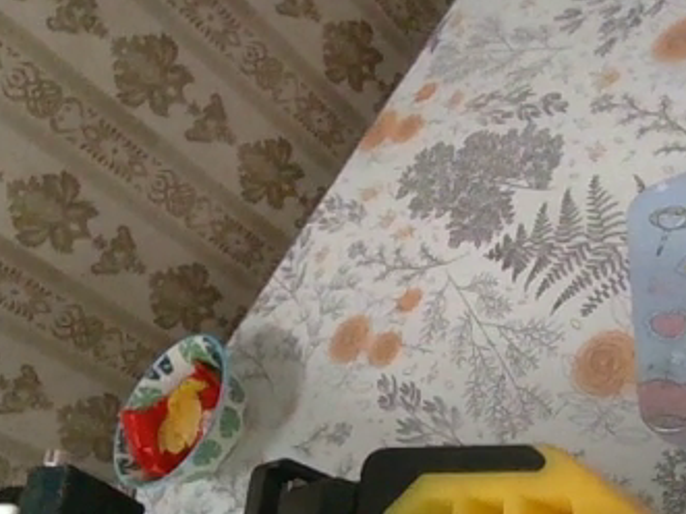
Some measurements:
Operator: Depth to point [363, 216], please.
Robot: 67.4 centimeters.
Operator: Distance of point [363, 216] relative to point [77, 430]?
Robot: 32.0 centimeters.
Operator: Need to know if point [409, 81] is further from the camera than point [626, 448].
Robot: Yes.
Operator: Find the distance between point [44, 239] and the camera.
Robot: 69.8 centimeters.
